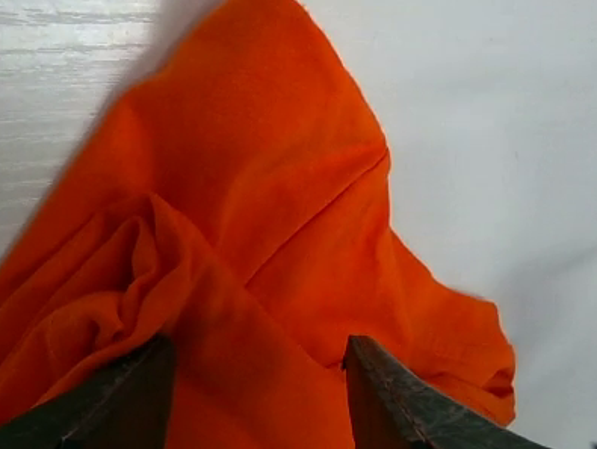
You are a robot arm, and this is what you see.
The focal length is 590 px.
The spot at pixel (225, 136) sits 147 millimetres from the camera.
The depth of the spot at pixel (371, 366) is 114 millimetres.
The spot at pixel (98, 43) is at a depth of 139 millimetres.
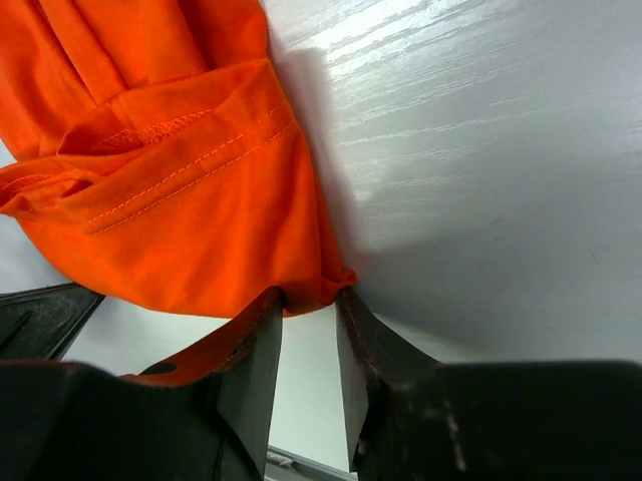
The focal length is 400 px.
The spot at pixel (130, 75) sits 140 millimetres from the camera.
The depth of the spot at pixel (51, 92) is 163 millimetres.
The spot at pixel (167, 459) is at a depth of 52 millimetres.
